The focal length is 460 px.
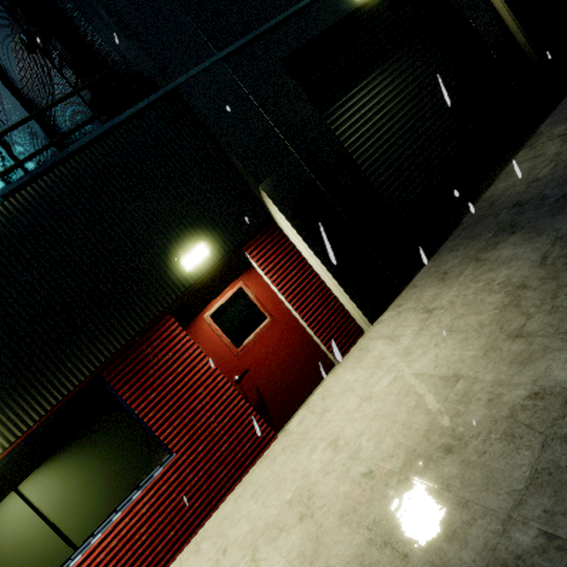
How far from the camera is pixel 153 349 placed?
628 cm

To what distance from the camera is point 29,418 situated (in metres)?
5.56

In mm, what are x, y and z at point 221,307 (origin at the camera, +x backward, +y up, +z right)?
(-6911, -339, -962)

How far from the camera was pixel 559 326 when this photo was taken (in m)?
4.71

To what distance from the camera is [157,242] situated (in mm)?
6457

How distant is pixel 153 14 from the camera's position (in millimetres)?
6573

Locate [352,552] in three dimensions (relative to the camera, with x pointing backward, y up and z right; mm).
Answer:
(-4188, -2345, 591)

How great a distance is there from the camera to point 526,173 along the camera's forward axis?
8.51m

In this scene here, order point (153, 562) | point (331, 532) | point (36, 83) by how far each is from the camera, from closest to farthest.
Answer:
point (331, 532), point (153, 562), point (36, 83)

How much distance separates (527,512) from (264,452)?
404 centimetres

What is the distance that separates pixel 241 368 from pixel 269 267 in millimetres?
1610

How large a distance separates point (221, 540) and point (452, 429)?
10.2 feet

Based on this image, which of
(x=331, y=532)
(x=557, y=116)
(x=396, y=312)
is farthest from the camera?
(x=557, y=116)

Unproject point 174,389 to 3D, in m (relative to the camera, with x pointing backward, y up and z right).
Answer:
(-6.35, -1.45, -1.53)

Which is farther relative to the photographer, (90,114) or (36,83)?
(36,83)

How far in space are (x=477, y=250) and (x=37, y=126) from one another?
12.7 m

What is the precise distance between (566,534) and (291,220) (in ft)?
16.9

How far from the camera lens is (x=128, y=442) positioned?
6144 millimetres

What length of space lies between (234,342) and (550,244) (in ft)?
14.8

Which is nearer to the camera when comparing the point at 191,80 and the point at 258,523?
the point at 258,523

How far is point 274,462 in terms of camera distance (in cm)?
627

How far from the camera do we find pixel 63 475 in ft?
18.9

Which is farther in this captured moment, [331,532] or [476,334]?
[476,334]
